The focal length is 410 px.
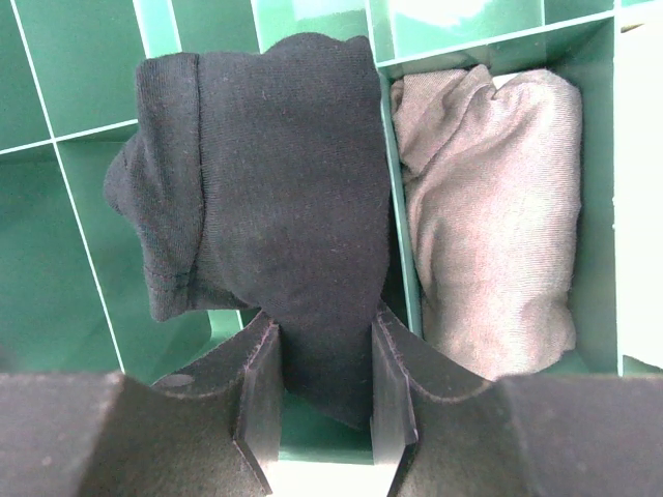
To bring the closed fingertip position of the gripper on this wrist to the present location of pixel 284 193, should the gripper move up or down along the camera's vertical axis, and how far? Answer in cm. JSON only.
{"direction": "up", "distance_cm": 3.4}

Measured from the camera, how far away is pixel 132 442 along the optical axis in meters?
0.031

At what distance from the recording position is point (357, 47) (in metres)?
0.100

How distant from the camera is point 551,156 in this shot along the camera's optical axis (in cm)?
16.7

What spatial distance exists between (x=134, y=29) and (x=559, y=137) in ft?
0.739

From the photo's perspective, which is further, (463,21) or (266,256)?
(463,21)

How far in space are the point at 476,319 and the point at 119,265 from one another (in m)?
0.182

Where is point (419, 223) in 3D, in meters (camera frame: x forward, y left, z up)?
(0.188, -0.040, 0.014)

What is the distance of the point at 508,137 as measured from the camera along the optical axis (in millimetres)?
168

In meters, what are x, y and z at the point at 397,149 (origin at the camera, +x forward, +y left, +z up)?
(0.178, -0.029, 0.045)

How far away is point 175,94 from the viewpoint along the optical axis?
0.098m

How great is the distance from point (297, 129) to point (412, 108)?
0.090 m

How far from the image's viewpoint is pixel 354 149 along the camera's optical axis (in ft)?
0.341

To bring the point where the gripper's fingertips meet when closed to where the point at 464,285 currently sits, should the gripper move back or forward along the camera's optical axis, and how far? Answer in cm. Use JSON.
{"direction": "forward", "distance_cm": 4.1}

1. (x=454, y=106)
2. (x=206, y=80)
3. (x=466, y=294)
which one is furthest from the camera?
(x=466, y=294)

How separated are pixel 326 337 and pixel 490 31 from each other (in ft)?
0.567

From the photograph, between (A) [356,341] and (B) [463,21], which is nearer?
(A) [356,341]

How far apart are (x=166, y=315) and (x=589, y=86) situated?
170 mm

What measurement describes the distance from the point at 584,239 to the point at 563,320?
1.54 inches

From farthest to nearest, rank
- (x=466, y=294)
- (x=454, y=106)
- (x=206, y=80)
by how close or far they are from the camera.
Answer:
(x=466, y=294), (x=454, y=106), (x=206, y=80)

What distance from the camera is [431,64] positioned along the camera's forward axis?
159 mm

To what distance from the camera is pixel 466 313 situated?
19.4 cm

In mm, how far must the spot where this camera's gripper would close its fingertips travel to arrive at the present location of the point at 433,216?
68

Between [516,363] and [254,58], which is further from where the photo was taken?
[516,363]

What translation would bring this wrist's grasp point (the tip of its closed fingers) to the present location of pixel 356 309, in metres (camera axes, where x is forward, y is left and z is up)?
(-0.041, -0.008, 0.004)

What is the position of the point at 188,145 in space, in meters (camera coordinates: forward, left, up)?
(0.100, 0.036, 0.027)

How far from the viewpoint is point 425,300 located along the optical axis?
0.655ft
